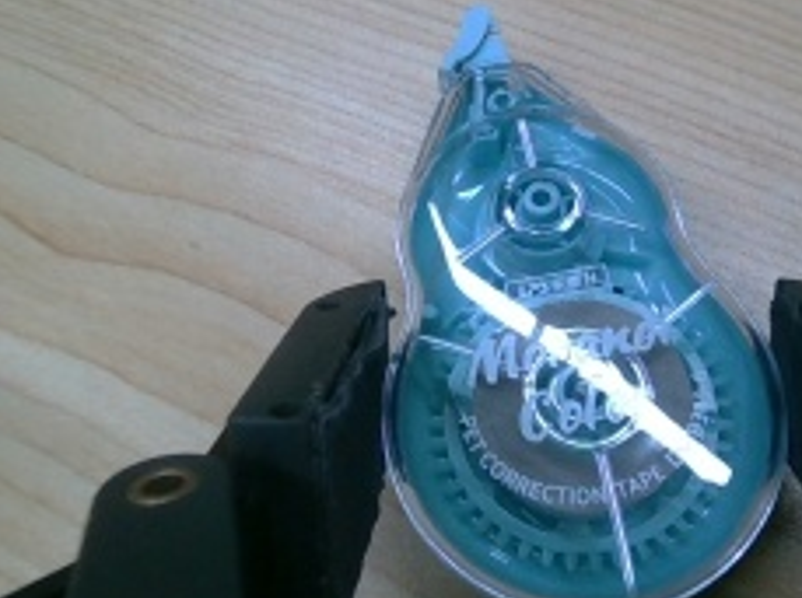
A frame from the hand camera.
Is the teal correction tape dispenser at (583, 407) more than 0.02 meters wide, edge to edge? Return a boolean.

true

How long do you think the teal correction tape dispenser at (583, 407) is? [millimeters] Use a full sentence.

The length of the teal correction tape dispenser at (583, 407) is about 56 millimeters.

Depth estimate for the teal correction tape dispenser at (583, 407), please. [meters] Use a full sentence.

The depth of the teal correction tape dispenser at (583, 407) is 0.077 meters.

